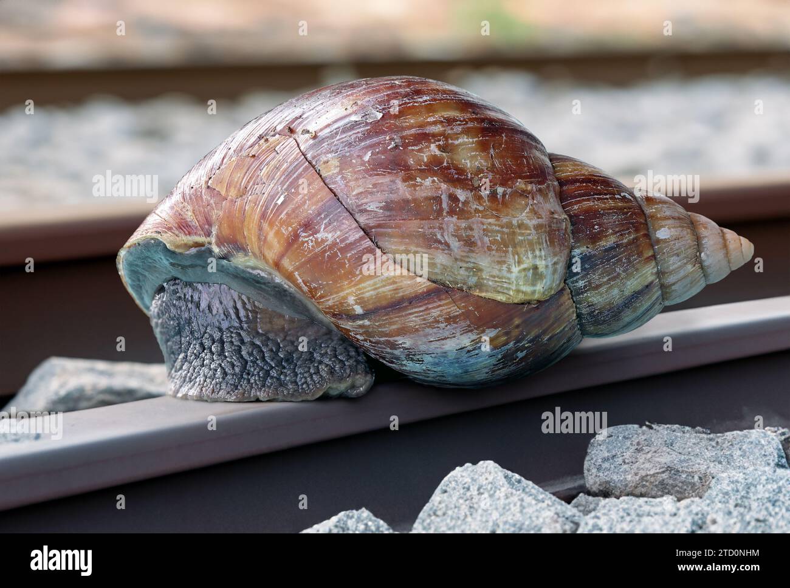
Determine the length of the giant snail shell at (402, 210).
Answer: 0.127 m
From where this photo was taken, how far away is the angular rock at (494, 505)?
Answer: 0.212 m
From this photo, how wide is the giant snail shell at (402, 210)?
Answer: 0.061 m
